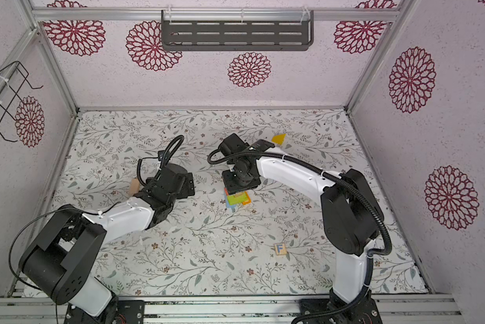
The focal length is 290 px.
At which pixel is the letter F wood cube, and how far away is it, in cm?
(280, 249), 85.7 cm
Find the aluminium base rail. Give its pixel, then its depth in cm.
(184, 316), 76.9 cm
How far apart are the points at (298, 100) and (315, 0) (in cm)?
44.0
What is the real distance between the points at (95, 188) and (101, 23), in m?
0.56
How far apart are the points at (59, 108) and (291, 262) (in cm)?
101.9
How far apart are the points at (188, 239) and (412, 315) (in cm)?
62.8
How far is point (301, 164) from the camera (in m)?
0.59
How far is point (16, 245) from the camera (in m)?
0.45
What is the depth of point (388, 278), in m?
0.82
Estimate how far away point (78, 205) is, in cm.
95.6
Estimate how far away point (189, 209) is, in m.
0.95
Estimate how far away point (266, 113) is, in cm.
123.3
